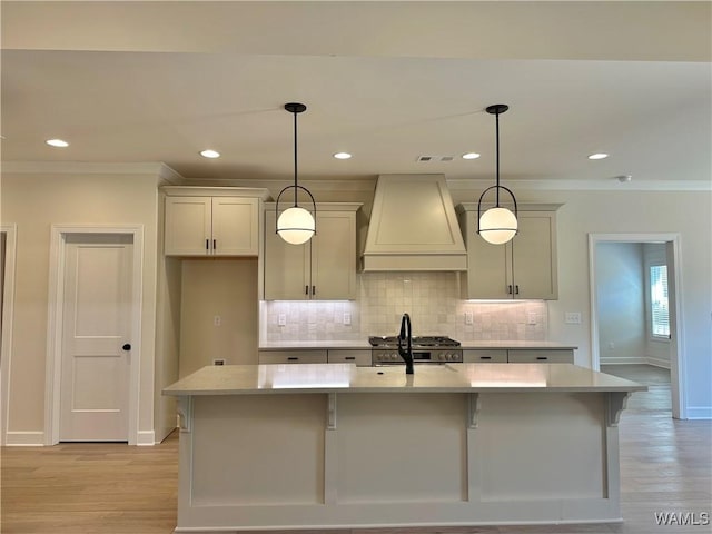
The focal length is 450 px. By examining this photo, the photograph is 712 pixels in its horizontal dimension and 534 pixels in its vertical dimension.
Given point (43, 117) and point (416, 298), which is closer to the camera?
point (43, 117)

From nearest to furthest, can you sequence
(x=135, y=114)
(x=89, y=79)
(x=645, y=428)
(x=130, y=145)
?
(x=89, y=79) < (x=135, y=114) < (x=130, y=145) < (x=645, y=428)

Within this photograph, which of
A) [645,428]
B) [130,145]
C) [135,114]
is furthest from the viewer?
[645,428]

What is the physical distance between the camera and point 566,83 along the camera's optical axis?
104 inches

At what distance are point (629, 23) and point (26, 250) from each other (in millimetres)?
5086

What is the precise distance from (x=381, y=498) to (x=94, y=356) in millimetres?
3160

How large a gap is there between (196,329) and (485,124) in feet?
11.8

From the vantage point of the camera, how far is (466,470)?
2.75 metres

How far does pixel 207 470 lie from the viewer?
8.85ft

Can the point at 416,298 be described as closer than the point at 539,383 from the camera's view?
No

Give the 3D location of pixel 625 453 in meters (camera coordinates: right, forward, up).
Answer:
(2.37, 3.93, -1.64)

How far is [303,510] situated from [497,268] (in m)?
3.09

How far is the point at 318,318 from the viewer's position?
4969mm

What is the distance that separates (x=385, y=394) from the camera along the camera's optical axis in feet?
9.05

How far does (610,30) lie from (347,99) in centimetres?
151

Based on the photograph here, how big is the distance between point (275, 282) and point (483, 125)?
2541mm

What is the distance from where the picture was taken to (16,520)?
284 cm

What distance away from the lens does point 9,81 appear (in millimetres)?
2568

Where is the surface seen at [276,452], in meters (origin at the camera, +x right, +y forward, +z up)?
(-0.48, 2.72, -1.13)

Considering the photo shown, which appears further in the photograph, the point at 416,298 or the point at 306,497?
the point at 416,298

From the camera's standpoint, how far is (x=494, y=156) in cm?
407

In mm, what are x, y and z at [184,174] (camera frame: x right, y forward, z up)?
(-1803, 4688, 974)

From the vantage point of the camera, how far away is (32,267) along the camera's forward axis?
13.9 ft
